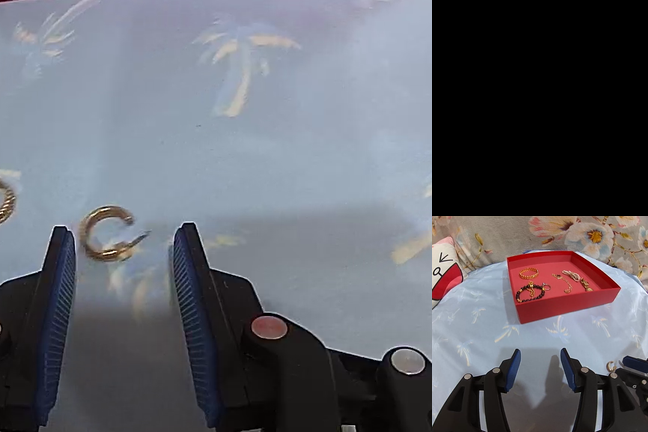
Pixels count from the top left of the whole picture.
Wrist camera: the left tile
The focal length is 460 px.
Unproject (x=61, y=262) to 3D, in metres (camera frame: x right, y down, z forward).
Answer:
(-0.035, 0.012, 0.104)

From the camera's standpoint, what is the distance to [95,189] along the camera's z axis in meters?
0.15

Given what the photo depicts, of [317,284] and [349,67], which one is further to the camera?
[349,67]

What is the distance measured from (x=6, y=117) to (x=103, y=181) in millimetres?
54

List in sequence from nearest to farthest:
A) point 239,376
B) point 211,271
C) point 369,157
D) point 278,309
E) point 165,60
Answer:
point 239,376 → point 211,271 → point 278,309 → point 369,157 → point 165,60

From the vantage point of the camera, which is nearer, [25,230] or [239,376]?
[239,376]

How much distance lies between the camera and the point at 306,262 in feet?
0.44

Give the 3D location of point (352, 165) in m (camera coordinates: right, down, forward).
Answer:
(0.046, -0.015, 0.150)

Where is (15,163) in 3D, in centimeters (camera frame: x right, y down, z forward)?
(-7.2, -1.8, 15.6)

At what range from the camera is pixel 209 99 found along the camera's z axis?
0.542 feet

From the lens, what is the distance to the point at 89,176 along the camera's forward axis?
0.15 meters

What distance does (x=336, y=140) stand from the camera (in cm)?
15.5

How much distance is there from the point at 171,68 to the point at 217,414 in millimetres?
136

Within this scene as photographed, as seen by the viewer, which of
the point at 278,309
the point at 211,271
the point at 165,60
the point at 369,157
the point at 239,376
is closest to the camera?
the point at 239,376

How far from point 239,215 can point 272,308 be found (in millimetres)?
31

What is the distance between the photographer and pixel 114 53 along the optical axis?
0.589 feet

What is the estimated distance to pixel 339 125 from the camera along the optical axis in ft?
0.52

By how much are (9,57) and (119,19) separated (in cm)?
5.4

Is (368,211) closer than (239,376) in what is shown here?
No

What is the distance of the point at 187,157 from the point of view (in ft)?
0.51

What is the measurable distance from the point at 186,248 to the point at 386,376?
0.190 feet

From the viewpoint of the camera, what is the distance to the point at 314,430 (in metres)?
0.06

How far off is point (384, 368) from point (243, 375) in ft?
0.09
